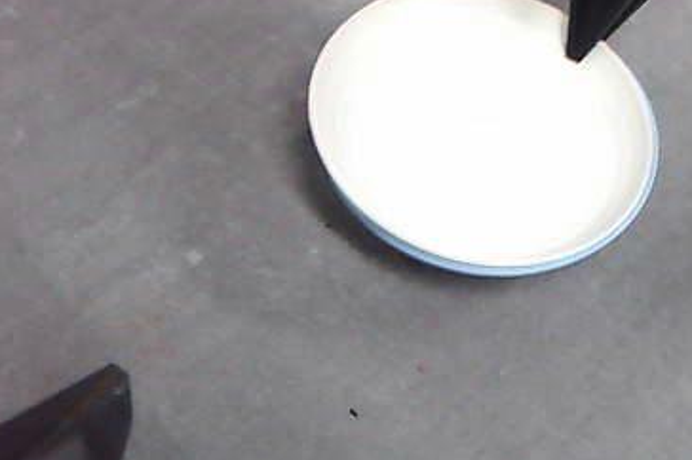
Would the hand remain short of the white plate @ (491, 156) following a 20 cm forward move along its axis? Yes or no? Yes.
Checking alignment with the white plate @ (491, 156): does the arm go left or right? Right.
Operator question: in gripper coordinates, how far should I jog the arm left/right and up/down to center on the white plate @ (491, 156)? Right: 2.2 cm, down: 10.4 cm.
